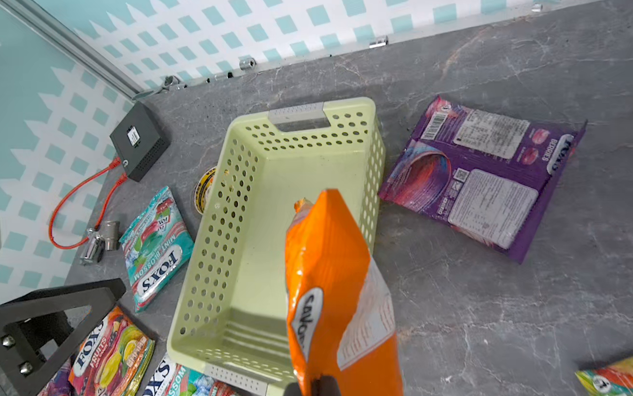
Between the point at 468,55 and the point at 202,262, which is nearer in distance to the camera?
the point at 202,262

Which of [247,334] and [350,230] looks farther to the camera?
[247,334]

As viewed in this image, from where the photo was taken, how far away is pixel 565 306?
289 millimetres

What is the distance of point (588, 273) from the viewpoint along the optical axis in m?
0.292

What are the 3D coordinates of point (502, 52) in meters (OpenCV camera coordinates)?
(0.226, -0.163, 0.414)

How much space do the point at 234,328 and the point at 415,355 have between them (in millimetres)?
233

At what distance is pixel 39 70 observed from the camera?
2.185 feet

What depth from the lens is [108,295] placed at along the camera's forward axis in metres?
0.252

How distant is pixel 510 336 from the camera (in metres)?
0.296

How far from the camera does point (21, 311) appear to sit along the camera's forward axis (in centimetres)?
22.0

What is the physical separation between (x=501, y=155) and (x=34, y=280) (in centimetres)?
84.9

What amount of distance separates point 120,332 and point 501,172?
1.844 ft

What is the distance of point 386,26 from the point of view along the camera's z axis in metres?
0.528

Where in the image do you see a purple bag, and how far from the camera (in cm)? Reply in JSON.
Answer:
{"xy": [480, 173], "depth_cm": 34.3}

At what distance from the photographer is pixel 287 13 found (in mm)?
546

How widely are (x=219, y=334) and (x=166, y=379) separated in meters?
0.088

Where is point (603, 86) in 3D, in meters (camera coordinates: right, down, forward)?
(0.296, -0.105, 0.350)

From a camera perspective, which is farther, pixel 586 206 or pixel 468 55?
pixel 468 55
